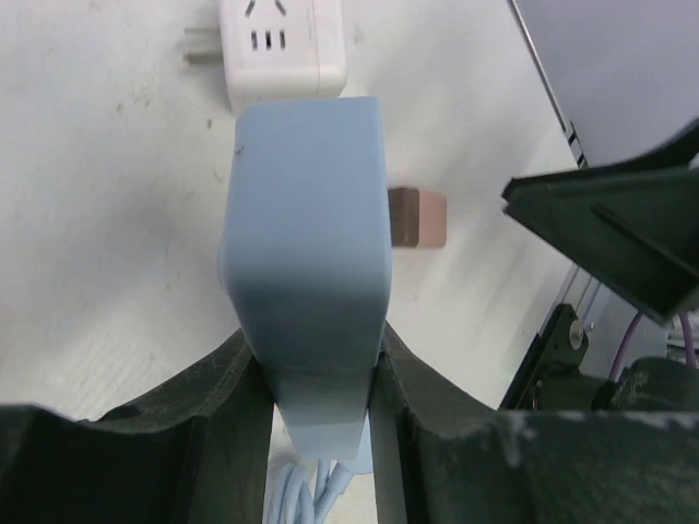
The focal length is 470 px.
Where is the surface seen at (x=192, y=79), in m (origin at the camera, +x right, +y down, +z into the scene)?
(-0.084, -0.098, 0.251)

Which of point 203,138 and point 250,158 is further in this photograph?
point 203,138

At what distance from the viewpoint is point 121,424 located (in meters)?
0.063

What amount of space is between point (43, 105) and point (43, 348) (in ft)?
0.360

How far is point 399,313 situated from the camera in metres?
0.348

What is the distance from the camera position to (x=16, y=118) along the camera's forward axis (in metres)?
0.202

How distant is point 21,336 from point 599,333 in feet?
1.824

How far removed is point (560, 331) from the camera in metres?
0.479

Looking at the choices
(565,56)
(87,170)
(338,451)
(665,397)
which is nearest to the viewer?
(338,451)

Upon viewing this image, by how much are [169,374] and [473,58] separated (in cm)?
34.2

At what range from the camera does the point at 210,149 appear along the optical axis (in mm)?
257

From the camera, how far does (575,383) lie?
16.48 inches

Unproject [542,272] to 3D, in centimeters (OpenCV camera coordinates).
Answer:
(19.1, 1.0, 47.1)

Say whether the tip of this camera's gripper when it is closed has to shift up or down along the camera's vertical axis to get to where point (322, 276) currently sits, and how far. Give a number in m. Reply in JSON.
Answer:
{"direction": "up", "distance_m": 0.017}

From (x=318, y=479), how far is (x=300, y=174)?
0.249m

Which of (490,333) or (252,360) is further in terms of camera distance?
(490,333)

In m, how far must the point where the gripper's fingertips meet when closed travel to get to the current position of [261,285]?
0.078

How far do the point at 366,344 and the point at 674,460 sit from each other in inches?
2.42

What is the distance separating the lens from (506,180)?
433 millimetres

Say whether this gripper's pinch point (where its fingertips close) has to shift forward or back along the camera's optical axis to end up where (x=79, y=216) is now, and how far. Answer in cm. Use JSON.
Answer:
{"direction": "forward", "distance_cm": 6.8}

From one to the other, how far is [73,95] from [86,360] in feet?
0.408

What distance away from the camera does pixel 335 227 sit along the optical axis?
74 mm

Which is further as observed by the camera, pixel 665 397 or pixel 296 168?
pixel 665 397

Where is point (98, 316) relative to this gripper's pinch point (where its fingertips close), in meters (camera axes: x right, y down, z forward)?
(-0.112, 0.007, 0.074)

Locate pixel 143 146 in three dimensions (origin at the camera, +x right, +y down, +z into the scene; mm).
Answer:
(-104, -58, 235)

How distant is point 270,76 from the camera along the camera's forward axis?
0.217 metres

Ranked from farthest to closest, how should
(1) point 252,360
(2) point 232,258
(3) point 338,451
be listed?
(3) point 338,451 → (1) point 252,360 → (2) point 232,258
